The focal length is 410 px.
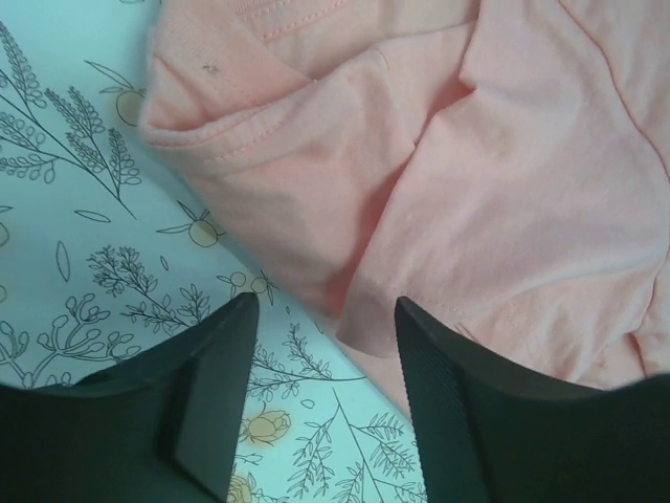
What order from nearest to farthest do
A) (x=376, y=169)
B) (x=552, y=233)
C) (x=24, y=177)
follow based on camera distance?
(x=24, y=177) < (x=376, y=169) < (x=552, y=233)

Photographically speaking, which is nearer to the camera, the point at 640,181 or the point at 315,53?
the point at 315,53

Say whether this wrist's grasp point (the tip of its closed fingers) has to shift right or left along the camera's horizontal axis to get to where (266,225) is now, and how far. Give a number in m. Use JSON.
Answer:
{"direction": "left", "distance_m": 0.020}

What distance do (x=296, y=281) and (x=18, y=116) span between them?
0.107 m

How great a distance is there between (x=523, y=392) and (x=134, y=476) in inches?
2.45

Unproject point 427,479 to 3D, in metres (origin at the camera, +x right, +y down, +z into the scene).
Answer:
(0.025, 0.055, 0.100)

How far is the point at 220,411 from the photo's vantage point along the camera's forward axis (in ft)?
0.337

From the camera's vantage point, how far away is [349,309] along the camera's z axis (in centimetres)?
16.6

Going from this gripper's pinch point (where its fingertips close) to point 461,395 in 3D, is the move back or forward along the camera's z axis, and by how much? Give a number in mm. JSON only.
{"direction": "back", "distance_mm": 74}

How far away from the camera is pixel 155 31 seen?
122 millimetres

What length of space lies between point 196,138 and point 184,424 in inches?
3.11

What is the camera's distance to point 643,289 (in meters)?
0.226

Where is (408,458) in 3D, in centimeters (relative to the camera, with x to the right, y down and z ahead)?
(4.4, 10.9, 22.0)

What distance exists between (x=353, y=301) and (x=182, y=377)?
0.095 m

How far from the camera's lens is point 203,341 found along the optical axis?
0.319 ft

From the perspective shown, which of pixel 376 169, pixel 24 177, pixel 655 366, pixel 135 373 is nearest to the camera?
pixel 135 373

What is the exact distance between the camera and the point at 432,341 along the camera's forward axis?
0.098 metres

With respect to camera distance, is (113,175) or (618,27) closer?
(113,175)

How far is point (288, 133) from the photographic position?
13.3cm

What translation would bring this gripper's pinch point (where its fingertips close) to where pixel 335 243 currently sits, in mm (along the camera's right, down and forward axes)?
(5, -23, 12)

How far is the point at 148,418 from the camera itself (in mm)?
62

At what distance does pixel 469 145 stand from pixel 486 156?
10 mm

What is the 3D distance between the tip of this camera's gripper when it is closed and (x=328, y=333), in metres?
0.038

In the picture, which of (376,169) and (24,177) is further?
(376,169)

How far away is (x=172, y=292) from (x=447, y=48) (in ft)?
0.478

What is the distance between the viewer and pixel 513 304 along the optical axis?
20.2 cm

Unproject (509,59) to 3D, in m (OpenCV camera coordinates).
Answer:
(0.077, -0.082, 0.171)
